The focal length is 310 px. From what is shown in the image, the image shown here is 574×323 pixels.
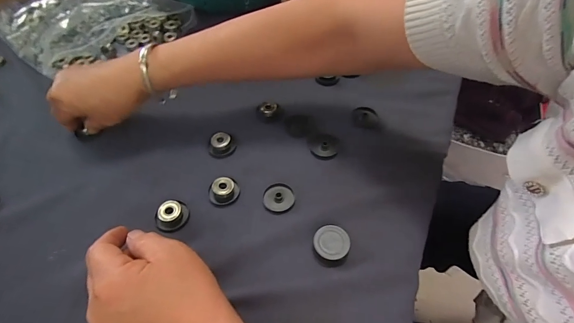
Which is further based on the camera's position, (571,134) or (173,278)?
(173,278)

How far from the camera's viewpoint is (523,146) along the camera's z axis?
8.43 inches

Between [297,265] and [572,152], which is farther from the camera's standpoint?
[297,265]

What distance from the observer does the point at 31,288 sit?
0.890 ft

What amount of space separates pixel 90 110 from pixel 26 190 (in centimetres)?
11.6

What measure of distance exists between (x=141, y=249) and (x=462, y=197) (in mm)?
404

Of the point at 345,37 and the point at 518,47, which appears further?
the point at 345,37

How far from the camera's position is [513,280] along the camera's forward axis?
0.738ft

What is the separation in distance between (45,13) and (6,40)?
0.249ft

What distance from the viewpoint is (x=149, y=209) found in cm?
31.5

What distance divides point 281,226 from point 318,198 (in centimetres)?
4.8

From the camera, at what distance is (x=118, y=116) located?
12.93 inches

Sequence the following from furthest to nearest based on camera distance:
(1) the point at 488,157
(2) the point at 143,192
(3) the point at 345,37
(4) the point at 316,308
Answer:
(1) the point at 488,157
(2) the point at 143,192
(3) the point at 345,37
(4) the point at 316,308

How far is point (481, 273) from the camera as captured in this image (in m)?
0.261

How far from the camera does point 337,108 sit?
15.73 inches

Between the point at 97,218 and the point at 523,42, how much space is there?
1.229 ft

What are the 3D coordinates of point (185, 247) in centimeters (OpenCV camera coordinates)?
(-7.8, 6.5, 23.7)

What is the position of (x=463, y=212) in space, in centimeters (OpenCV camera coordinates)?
(24.9, 7.2, 44.0)

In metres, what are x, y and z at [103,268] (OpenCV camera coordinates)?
(-0.124, 0.072, 0.210)

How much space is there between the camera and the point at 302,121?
0.384 meters

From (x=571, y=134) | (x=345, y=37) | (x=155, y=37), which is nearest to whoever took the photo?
(x=571, y=134)

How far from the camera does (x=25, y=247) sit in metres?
0.296

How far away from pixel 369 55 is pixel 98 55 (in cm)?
42.6
